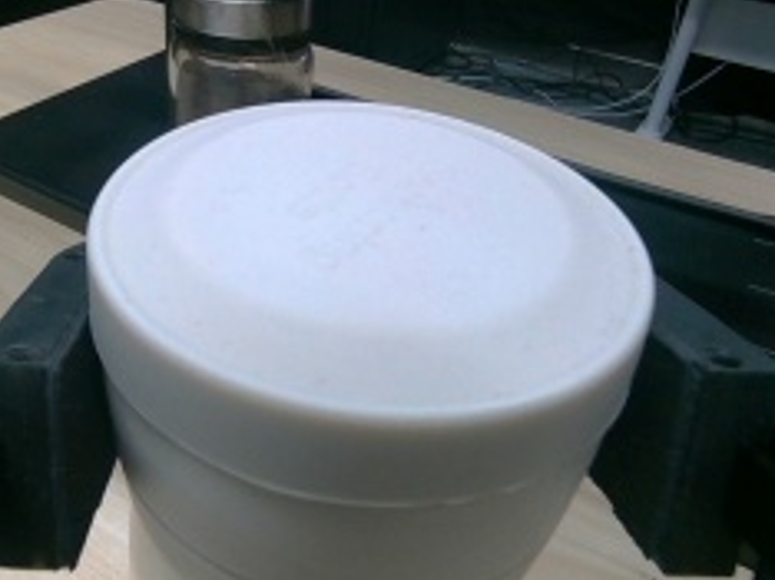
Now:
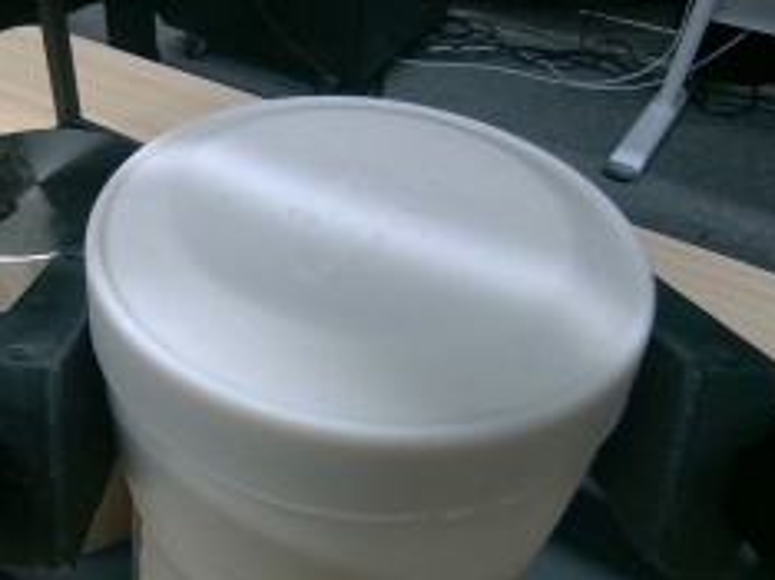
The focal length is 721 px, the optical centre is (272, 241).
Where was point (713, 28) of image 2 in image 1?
[694, 60]
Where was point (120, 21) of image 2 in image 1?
hidden
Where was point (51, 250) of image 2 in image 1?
[266, 4]
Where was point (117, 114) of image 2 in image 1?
hidden
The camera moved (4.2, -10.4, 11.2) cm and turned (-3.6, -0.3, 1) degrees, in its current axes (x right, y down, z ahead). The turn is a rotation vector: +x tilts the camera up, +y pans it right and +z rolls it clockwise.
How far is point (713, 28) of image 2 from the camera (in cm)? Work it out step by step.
Match in image 1: (694, 60)
Lens distortion: small
With the camera's turn undone = (694, 60) rotated by (3.6, 0.3, -1) degrees = (703, 3)
Shift in y = 3 − 28 = -25 px
Pixels from centre = 3 − 241 = -238 px
Depth = (focal length × move down − pixels from centre × move ahead) / shift = (721 × (-10.4) − (-238) × 11.2) / (-25) = (-7498.4 − (-2665.6)) / (-25) = -4832.8 / (-25) = 193.3 cm
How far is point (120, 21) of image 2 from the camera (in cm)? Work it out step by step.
Match in image 1: hidden, so can't triangulate
Depth ≈ 151.4 cm
